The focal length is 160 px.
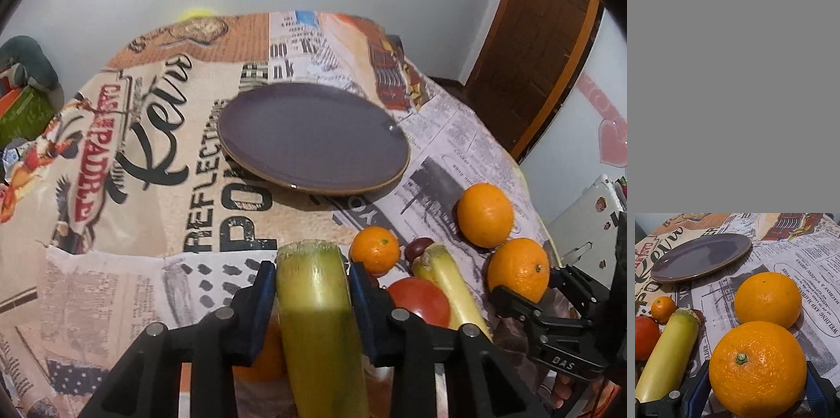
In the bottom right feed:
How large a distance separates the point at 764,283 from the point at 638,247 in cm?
53.2

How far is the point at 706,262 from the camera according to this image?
258 mm

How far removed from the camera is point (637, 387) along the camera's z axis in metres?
0.106

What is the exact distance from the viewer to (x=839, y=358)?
0.107 meters

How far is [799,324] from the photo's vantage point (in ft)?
0.462

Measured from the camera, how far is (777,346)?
8.4cm

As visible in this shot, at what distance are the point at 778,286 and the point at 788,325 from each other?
34 mm

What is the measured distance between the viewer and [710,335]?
0.162 meters

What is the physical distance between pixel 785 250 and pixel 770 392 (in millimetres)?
224

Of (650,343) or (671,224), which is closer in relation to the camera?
(650,343)

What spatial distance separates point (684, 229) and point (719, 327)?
443mm

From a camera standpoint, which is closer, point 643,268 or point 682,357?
point 682,357

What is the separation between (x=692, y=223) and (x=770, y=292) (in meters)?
0.504

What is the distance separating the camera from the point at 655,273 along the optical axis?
0.251m

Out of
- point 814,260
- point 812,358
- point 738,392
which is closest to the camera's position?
point 738,392

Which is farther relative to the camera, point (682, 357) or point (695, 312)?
point (695, 312)

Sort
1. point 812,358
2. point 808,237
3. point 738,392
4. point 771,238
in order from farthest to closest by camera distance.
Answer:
point 771,238, point 808,237, point 812,358, point 738,392

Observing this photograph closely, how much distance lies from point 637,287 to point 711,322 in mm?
236

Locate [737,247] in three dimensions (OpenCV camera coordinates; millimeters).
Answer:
(-2, -122, 263)

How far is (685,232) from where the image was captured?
1.444ft

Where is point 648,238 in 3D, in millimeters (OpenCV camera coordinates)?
(-348, -293, 475)

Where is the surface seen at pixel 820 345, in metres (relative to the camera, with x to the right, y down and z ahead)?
(0.071, 0.025, 0.120)

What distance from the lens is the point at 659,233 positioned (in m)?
0.495
